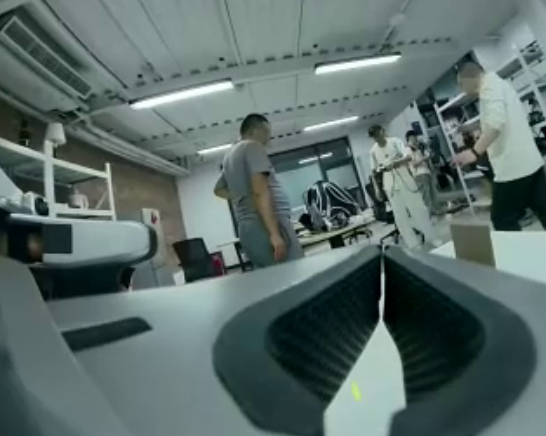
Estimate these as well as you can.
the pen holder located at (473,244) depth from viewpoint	27 cm.
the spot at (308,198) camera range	234 cm.
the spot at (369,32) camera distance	255 cm.
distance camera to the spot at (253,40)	260 cm.
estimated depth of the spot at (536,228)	178 cm.
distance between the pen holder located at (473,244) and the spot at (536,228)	268 cm.
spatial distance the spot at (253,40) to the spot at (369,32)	147 cm.
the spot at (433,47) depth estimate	284 cm.
